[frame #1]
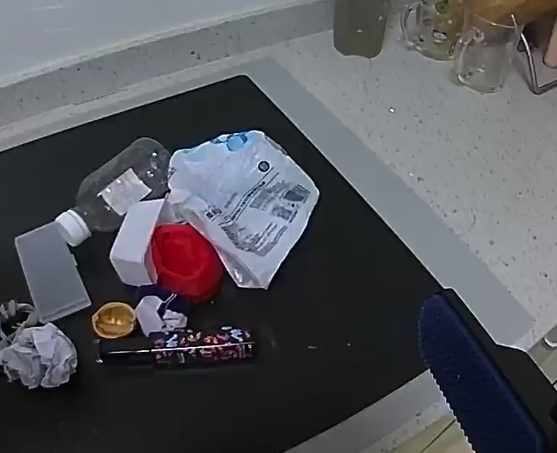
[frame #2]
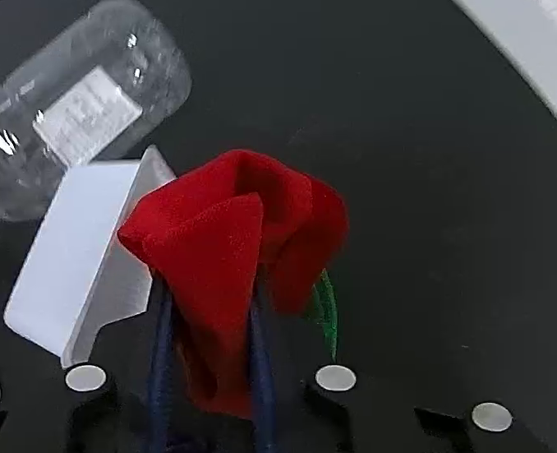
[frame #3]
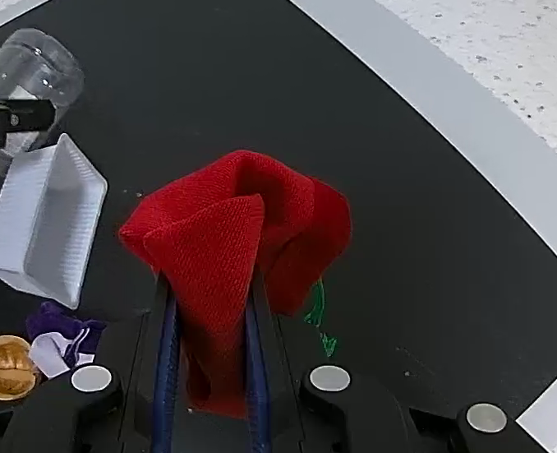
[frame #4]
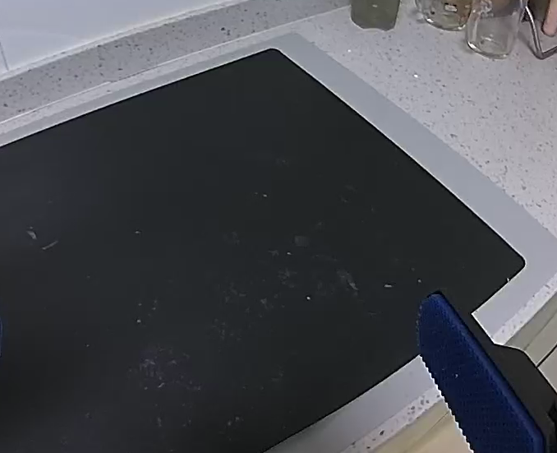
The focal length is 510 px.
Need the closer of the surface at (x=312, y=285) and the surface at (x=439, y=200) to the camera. The surface at (x=312, y=285) sits closer.
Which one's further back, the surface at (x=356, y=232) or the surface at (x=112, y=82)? The surface at (x=112, y=82) sits farther back.
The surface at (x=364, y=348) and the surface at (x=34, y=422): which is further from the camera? The surface at (x=364, y=348) is further.
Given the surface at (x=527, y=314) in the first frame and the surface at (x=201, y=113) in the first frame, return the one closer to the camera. the surface at (x=527, y=314) in the first frame
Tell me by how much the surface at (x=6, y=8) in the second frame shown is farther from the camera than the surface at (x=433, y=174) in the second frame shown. The surface at (x=6, y=8) in the second frame shown sits 6.2 cm further back.
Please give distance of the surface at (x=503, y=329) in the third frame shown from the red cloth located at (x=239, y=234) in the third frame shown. About 18.4 cm.
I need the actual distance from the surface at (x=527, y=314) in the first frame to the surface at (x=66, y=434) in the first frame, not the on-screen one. Approximately 39.9 cm.
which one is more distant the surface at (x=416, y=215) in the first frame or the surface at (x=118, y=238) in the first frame It would be the surface at (x=416, y=215) in the first frame.
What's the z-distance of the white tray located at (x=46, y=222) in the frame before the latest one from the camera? 22.7 cm or so.
